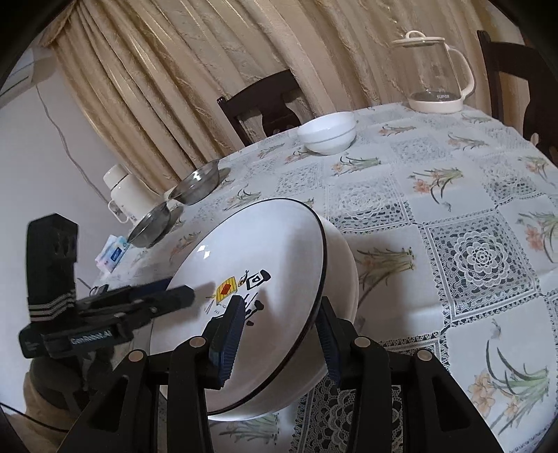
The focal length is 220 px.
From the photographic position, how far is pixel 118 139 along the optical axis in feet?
2.933

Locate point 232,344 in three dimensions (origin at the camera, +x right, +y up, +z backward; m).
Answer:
(-0.020, -0.042, -0.082)

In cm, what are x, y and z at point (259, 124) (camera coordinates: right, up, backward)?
(-9.2, 53.4, -84.0)

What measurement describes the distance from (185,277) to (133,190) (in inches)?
23.16

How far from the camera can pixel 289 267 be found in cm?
15.4

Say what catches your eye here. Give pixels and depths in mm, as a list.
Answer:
- white bottle [127,192]: 572 mm

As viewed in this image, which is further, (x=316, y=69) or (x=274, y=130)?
(x=274, y=130)

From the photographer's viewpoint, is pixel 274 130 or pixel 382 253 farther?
pixel 274 130

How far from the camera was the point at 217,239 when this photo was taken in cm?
21.4

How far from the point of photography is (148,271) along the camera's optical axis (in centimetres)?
36.9

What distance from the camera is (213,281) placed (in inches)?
8.01

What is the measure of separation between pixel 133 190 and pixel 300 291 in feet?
2.341

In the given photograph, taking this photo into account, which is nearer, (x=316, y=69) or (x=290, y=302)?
(x=290, y=302)

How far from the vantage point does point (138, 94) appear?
0.664 meters

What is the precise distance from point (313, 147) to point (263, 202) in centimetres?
21.7

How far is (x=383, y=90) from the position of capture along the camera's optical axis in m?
0.590

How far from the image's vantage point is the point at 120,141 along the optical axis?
90.5 centimetres

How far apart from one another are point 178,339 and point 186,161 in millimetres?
1010
